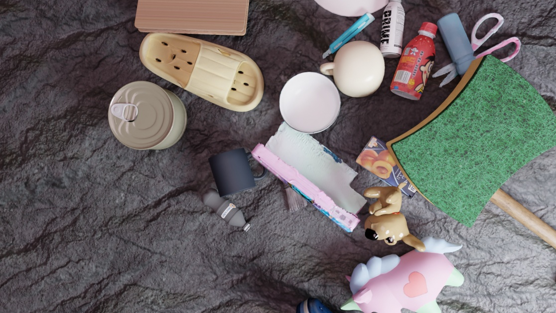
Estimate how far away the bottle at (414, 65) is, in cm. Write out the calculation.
Endpoints: (430, 22), (403, 97)
True span: about 14.8 cm
Span in pixels = sqrt((430 - 403)^2 + (97 - 22)^2) = 80 px
Focal length: about 460 px
Distance = focal length * true span / span in pixels = 460 * 14.8 / 80 = 85.1 cm
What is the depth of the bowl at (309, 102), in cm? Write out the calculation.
Endpoints: (309, 71), (309, 133)
True span: about 11.6 cm
Span in pixels = 133 - 71 = 62 px
Distance = focal length * true span / span in pixels = 460 * 11.6 / 62 = 86.1 cm
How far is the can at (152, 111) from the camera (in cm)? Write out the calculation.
Endpoints: (108, 115), (187, 115)
True span: about 15.3 cm
Span in pixels = 187 - 108 = 79 px
Distance = focal length * true span / span in pixels = 460 * 15.3 / 79 = 89.1 cm
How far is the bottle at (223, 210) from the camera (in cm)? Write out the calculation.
Endpoints: (205, 192), (248, 229)
True span: about 11.2 cm
Span in pixels = sqrt((248 - 205)^2 + (229 - 192)^2) = 57 px
Distance = focal length * true span / span in pixels = 460 * 11.2 / 57 = 90.4 cm
